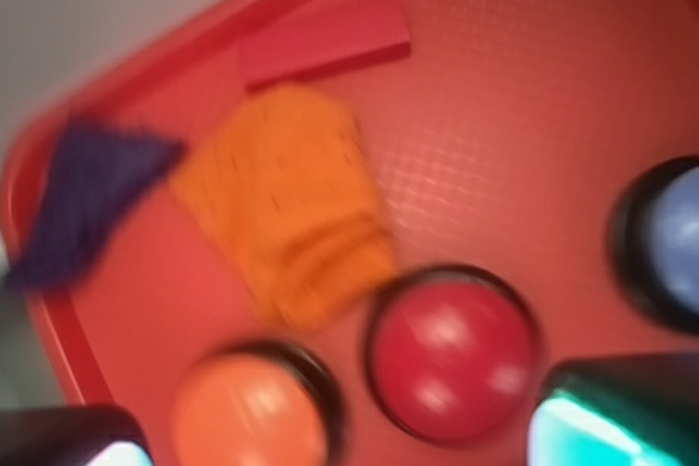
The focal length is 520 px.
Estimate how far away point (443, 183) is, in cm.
27.5
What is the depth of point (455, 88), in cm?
27.9
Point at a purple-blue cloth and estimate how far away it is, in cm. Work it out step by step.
Position in the image: (83, 202)
Opposite edges: (3, 288), (133, 130)
Size in the image = sqrt((133 - 3)^2 + (288 - 130)^2) = 205 px
True size ≈ 12.6 cm
Depth = focal length * true size / size in the image = 520 * 12.6 / 205 = 32.0 cm
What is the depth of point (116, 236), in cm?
30.0
